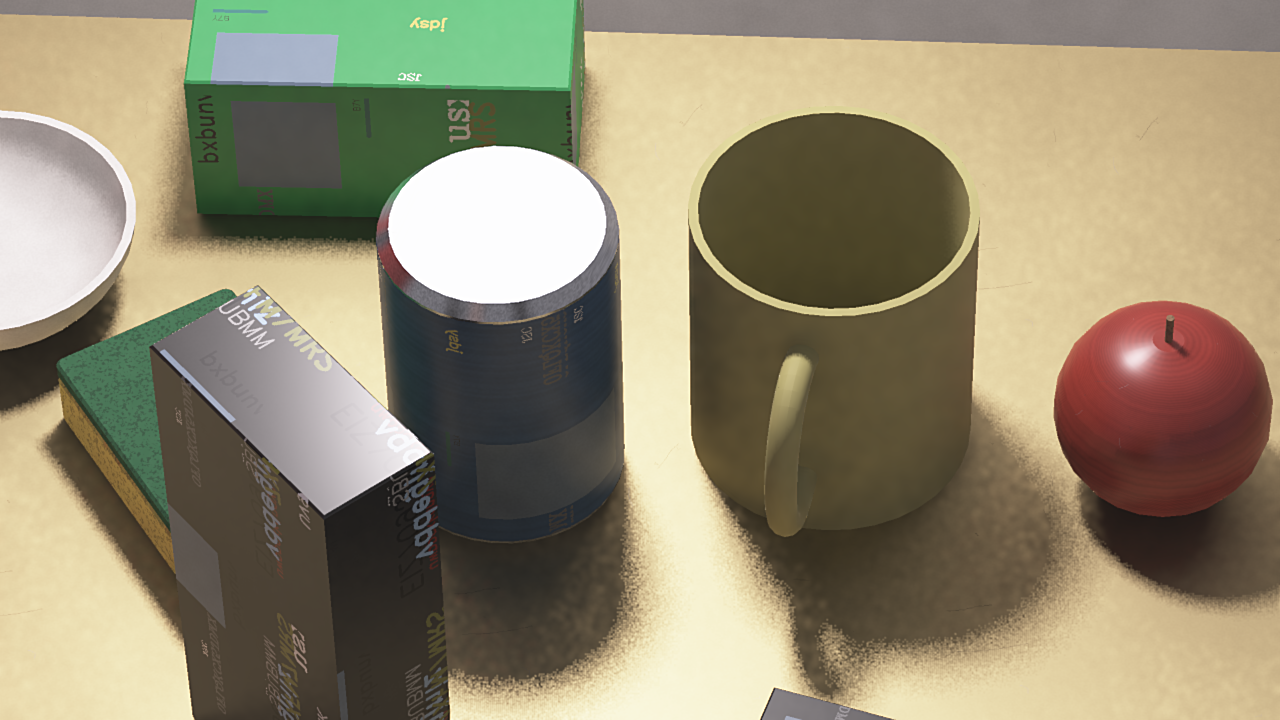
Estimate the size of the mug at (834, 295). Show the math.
Actual size ≈ 13.3 cm
Opposite edges: (834, 106), (834, 529)
Size in the image = 529 - 106 = 423 px
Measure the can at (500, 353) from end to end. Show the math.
Actual size ≈ 12.6 cm
Opposite edges: (495, 147), (505, 542)
Size in the image = sqrt((505 - 495)^2 + (542 - 147)^2) = 395 px
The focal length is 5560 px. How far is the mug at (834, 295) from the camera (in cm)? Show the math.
Distance = focal length * actual size / size in the image = 5560 * 13.3 / 423 = 174.8 cm
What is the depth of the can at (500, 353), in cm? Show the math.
Distance = focal length * actual size / size in the image = 5560 * 12.6 / 395 = 177.4 cm
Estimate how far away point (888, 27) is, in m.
2.041
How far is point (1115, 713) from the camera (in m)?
1.696
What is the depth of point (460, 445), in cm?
171.0
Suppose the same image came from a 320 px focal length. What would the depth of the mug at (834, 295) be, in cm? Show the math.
Distance = focal length * actual size / size in the image = 320 * 13.3 / 423 = 10.1 cm
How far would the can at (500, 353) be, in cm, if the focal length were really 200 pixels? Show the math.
Distance = focal length * actual size / size in the image = 200 * 12.6 / 395 = 6.4 cm
